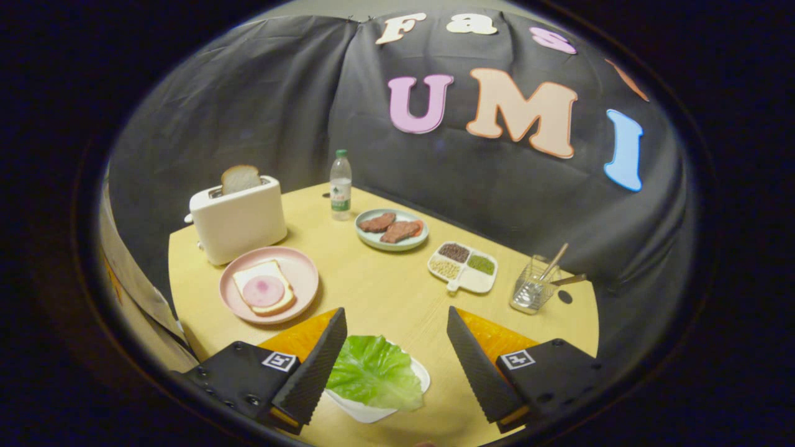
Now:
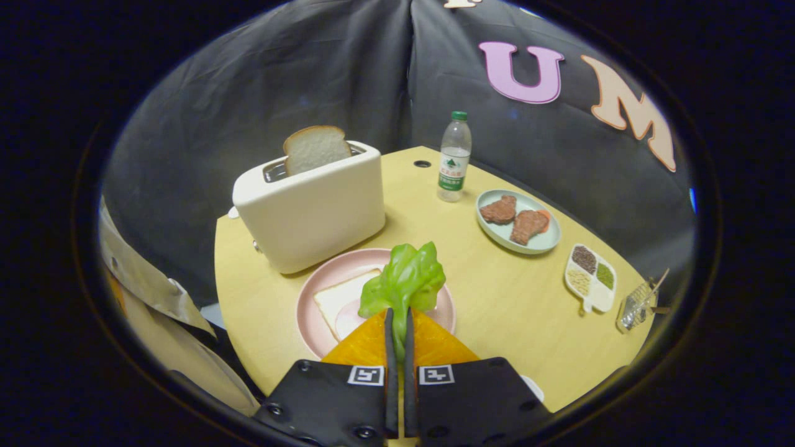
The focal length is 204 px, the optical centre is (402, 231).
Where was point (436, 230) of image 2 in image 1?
[324, 239]
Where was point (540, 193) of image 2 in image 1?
[430, 210]
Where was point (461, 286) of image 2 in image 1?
[332, 273]
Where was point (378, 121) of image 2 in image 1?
[299, 161]
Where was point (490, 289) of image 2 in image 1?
[355, 275]
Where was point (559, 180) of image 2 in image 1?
[444, 196]
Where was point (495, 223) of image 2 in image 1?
[371, 232]
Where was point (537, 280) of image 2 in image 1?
[400, 269]
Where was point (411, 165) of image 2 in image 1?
[320, 197]
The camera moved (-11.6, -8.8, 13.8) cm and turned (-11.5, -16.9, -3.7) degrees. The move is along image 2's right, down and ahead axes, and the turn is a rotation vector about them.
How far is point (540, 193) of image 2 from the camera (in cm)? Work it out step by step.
Same point in image 1: (430, 210)
Lens distortion: too large to triangulate
Depth ≈ 56.1 cm
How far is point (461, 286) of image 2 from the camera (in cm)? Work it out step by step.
Same point in image 1: (332, 273)
Lens distortion: too large to triangulate
Depth ≈ 29.8 cm
